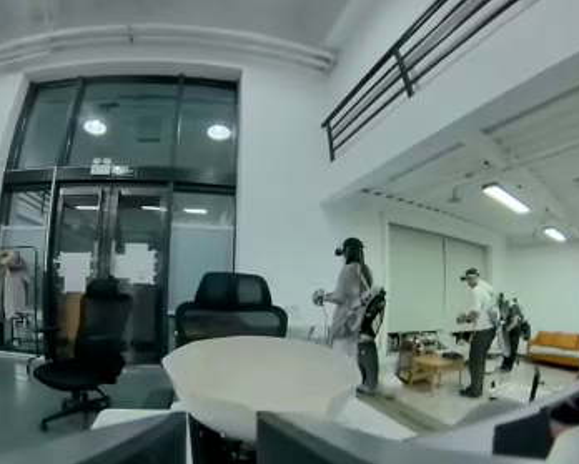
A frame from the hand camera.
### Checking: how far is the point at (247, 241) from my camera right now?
About 10.2 ft

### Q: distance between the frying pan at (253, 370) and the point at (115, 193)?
About 10.9 ft

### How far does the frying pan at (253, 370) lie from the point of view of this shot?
About 1.5 ft

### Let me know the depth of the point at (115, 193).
About 9.2 ft

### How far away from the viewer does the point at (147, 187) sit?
About 9.9 ft

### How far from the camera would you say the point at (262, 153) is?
About 11.3 ft

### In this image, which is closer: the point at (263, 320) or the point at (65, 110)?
The point at (263, 320)

